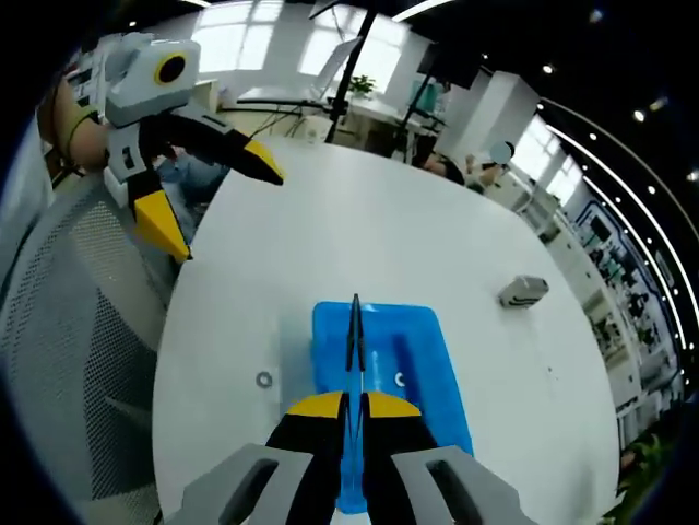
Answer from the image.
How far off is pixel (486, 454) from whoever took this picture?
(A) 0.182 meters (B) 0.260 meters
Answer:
(A) 0.182 meters
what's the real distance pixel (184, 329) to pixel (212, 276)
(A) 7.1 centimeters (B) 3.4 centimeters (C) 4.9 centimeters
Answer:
(A) 7.1 centimeters
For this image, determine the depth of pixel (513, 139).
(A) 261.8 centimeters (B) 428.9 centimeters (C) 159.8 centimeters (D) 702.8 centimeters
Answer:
(A) 261.8 centimeters
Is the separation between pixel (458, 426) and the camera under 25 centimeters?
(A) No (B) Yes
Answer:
(B) Yes
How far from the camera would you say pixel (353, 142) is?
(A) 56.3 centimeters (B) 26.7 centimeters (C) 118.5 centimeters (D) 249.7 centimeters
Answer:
(D) 249.7 centimeters
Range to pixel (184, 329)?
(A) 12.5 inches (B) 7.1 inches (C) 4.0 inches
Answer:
(B) 7.1 inches
